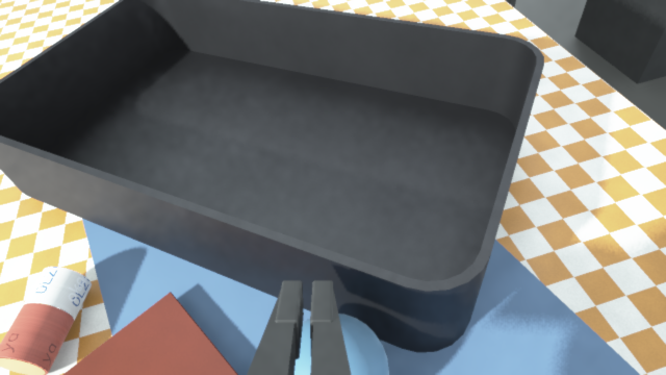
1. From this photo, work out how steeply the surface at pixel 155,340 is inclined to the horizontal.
0 degrees
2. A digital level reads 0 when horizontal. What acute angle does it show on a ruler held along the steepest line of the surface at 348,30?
90 degrees
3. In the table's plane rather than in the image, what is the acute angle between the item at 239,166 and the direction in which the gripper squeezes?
25 degrees
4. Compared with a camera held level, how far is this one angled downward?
48 degrees
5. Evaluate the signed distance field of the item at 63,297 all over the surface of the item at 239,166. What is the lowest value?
3.6 cm
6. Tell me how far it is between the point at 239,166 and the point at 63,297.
13.1 cm
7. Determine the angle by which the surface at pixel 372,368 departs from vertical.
41 degrees
